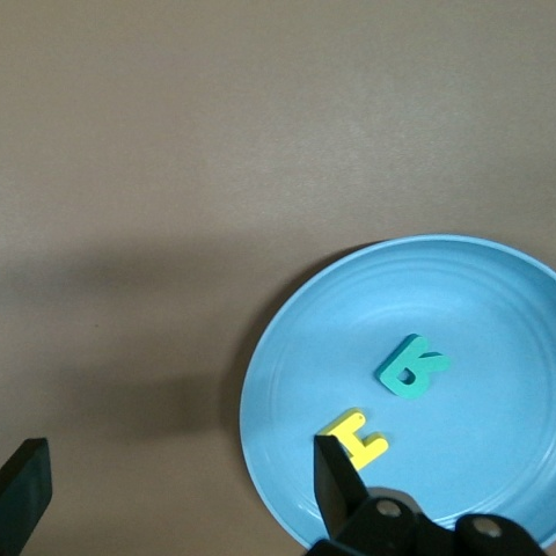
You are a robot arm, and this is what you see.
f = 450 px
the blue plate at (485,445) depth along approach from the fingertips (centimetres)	8.6
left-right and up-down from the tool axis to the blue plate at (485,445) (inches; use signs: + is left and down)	(-6.7, 1.8)
